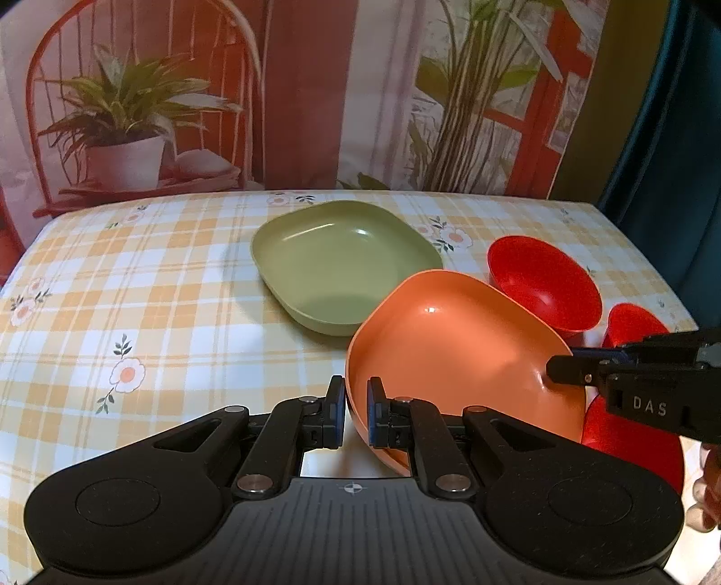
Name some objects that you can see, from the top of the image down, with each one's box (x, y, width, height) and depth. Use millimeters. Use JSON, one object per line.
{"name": "green bowl", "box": [251, 200, 192, 136], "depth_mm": 309}
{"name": "red bowl", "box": [487, 235, 115, 104], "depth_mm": 304}
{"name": "red bowl", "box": [602, 303, 67, 44], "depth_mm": 251}

